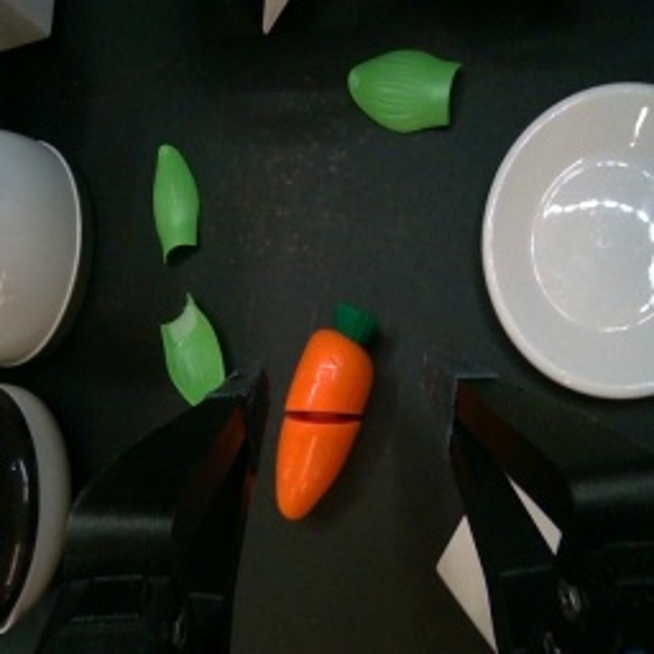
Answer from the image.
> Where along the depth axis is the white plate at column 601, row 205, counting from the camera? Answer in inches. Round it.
7 in
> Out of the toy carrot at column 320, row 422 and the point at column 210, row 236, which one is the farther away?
the point at column 210, row 236
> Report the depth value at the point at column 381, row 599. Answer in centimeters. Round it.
20 cm
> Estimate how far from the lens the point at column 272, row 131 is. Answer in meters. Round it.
0.25 m
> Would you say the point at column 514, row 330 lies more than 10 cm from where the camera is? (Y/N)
Y
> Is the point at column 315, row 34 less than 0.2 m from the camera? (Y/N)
N
